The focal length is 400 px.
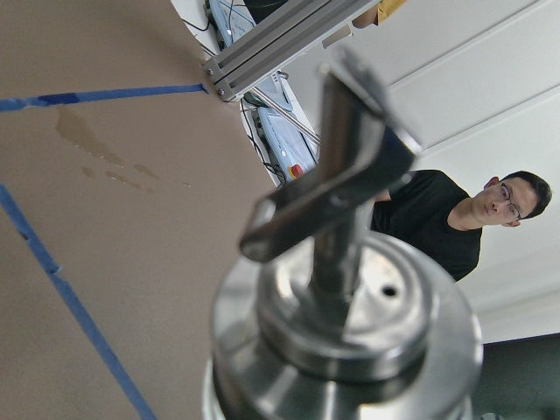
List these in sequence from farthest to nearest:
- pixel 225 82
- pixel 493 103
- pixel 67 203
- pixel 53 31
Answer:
pixel 493 103 > pixel 225 82 > pixel 53 31 > pixel 67 203

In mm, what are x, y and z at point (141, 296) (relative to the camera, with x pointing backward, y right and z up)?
(-341, -118, -74)

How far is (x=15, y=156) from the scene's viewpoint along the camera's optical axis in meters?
0.298

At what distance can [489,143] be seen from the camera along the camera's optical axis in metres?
2.239

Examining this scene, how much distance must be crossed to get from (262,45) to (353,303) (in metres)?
0.504

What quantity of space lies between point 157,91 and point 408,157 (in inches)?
17.31

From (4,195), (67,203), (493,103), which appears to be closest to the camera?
(4,195)

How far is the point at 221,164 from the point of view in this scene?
539mm

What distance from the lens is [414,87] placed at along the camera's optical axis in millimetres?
2293

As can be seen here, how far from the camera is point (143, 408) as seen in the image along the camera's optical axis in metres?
0.300

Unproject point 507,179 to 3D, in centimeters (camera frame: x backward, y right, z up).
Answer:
(-152.3, 85.2, 10.9)

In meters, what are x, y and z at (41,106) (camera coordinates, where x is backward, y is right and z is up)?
(-0.336, -0.199, 0.085)

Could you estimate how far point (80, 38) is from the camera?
1.350 feet

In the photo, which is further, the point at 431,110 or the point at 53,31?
the point at 431,110

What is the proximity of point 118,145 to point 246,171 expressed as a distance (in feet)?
0.733

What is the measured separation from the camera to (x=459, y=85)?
2.214 metres

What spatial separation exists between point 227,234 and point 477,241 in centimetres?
142.8

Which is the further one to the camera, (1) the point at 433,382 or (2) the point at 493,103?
(2) the point at 493,103

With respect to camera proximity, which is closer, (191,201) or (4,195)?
(4,195)

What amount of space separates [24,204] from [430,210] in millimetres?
1572

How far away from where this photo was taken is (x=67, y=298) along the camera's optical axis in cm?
28.6

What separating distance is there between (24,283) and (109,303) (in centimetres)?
6.4

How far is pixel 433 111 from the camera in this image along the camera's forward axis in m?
2.294
